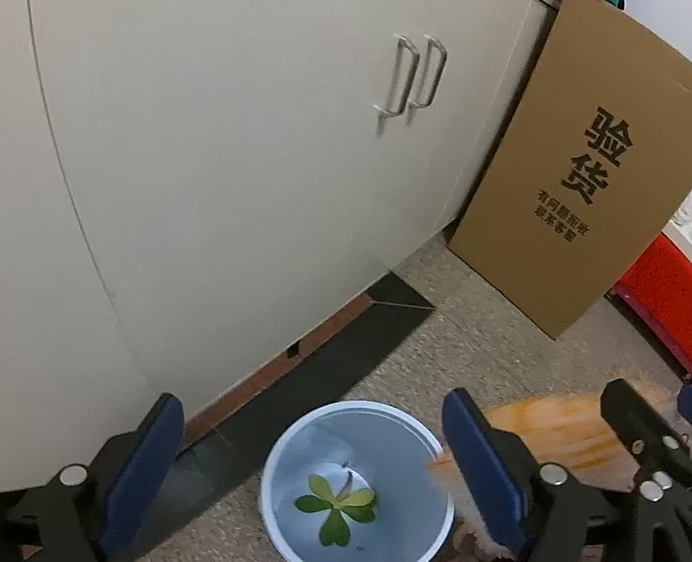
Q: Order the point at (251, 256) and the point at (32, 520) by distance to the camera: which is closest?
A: the point at (32, 520)
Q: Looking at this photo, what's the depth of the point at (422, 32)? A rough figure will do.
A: roughly 360 millimeters
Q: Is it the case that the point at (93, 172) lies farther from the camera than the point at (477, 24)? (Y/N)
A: N
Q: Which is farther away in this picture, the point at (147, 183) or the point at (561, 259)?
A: the point at (561, 259)
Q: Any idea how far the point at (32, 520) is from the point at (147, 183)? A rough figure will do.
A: roughly 241 millimeters
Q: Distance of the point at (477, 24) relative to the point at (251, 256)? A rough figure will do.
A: roughly 448 millimeters
